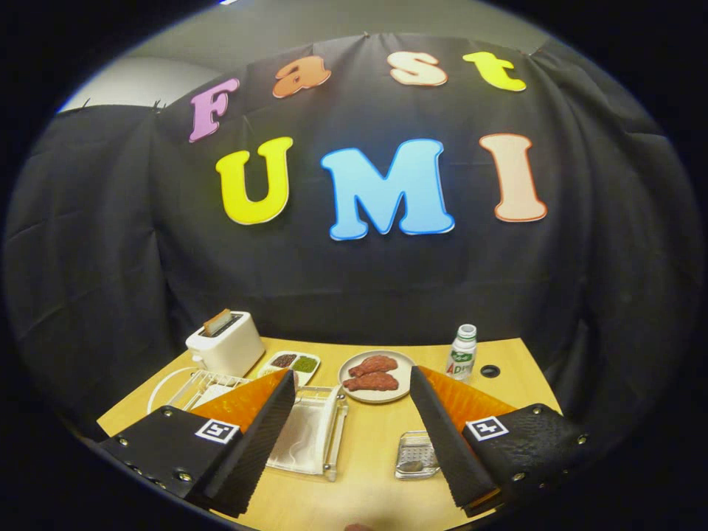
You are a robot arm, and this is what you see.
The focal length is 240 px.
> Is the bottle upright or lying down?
Upright.
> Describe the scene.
A light wooden table stands in front of a black curtain decorated with large colourful letters. On it are a toaster, a plate of what looks like meat, a divided dish, a bottle, a rack and a metal grater-like object. Two black and orange gripper fingers reach in from the bottom of the view.
> Tell me which of the spot at (173, 185) and the counter at (363, 449) is more distant from the lens.
The spot at (173, 185)
> Tell me the distance from the viewpoint to the spot at (434, 276). [cm]
67.4 centimetres
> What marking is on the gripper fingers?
Each has a square black and white marker tag.
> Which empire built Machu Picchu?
The Inca Empire built Machu Picchu.
